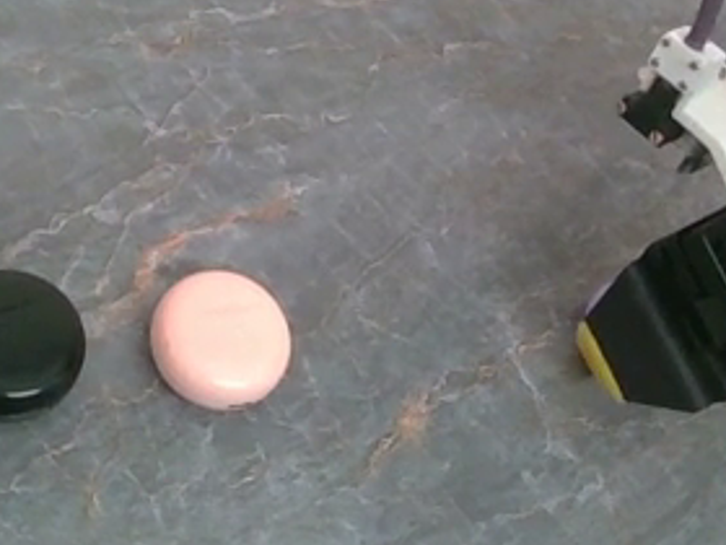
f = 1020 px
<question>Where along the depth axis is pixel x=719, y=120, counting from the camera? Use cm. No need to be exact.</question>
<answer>38cm or so.</answer>
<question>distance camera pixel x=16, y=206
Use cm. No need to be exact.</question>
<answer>36cm or so.</answer>
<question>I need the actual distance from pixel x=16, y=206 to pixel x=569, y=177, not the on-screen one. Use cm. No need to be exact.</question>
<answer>About 27cm, straight-line.</answer>
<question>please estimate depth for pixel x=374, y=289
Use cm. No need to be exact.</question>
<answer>I'd say 41cm.</answer>
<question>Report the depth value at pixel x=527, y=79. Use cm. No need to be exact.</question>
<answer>53cm or so.</answer>
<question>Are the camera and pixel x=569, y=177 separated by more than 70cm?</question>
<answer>No.</answer>
